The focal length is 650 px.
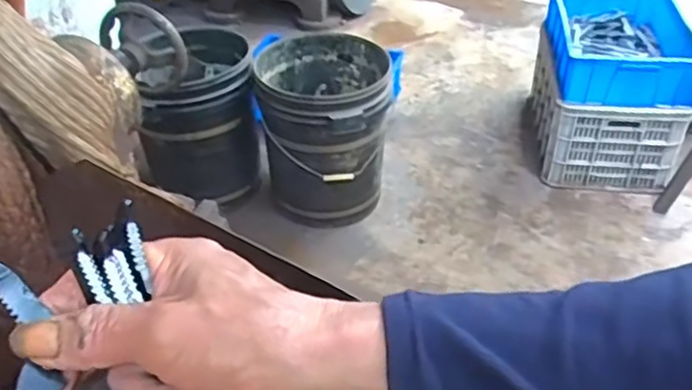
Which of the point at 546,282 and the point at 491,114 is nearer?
the point at 546,282

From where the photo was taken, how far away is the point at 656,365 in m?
0.248

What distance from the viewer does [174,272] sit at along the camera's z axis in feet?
0.889

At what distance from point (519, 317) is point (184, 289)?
0.133m

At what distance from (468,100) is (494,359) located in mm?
2275

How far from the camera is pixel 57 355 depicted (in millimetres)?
260

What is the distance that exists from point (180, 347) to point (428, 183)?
186.0cm

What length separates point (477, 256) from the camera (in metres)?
1.755

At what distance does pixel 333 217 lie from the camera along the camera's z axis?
6.234ft

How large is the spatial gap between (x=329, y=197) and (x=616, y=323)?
167.5cm

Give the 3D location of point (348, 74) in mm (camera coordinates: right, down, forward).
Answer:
(7, -357, 1940)

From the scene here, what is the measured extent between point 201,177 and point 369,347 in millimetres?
1667

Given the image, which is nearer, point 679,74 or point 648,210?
point 679,74

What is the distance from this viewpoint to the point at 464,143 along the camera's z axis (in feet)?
7.305

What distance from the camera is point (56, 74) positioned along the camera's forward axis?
486 mm

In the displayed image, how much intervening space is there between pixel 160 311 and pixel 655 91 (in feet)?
5.980

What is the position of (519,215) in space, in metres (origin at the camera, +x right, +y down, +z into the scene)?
(0.505, 0.061, 1.894)

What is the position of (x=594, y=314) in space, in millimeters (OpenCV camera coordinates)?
(99, 47, 259)

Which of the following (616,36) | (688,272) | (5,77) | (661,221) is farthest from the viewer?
(616,36)

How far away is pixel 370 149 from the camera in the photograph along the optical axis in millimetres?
1701

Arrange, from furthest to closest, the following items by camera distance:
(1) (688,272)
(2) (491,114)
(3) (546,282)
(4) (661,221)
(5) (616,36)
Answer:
(2) (491,114)
(5) (616,36)
(4) (661,221)
(3) (546,282)
(1) (688,272)

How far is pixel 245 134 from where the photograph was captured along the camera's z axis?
1805mm

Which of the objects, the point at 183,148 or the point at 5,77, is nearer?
the point at 5,77
